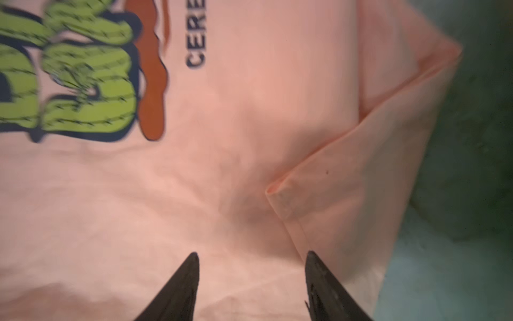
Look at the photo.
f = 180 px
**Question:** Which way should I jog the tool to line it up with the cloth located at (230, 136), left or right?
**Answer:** Left.

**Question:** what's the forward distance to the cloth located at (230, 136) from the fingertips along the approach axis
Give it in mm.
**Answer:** 62 millimeters.

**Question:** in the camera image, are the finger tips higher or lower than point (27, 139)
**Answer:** Lower.

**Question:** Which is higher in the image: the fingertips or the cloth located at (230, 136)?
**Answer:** The cloth located at (230, 136).

